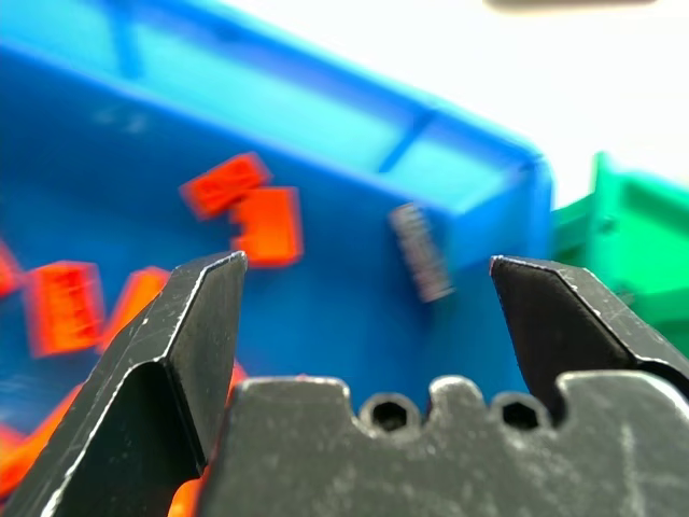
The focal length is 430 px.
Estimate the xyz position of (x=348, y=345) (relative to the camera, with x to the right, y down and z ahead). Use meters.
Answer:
(0.004, 0.041, 0.201)

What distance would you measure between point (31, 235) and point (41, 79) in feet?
0.23

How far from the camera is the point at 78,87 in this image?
0.19 metres

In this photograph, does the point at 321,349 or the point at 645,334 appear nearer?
the point at 645,334

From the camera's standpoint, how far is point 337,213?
0.709 ft

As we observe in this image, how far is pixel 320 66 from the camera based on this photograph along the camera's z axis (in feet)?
0.52

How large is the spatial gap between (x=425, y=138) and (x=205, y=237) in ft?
0.35

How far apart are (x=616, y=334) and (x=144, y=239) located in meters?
0.17

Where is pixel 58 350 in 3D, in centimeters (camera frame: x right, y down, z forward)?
(-10.2, 3.4, 15.3)

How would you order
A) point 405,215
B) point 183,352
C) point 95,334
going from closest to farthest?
point 183,352 < point 95,334 < point 405,215

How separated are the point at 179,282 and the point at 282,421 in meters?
0.04

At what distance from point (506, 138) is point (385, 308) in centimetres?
9.6

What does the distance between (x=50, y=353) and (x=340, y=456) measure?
0.15m

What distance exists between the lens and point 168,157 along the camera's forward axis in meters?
0.20

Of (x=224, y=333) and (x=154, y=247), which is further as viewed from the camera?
(x=154, y=247)

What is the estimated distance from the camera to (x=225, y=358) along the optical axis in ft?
0.26

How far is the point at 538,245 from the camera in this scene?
0.556 feet

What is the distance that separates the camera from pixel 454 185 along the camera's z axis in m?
0.21

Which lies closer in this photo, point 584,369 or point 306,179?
point 584,369

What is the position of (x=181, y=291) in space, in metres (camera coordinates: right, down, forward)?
(-0.027, 0.006, 0.072)

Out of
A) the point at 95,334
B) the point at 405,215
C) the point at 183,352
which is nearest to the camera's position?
the point at 183,352

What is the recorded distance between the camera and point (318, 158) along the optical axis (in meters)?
0.21

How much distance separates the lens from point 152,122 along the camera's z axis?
0.20 metres
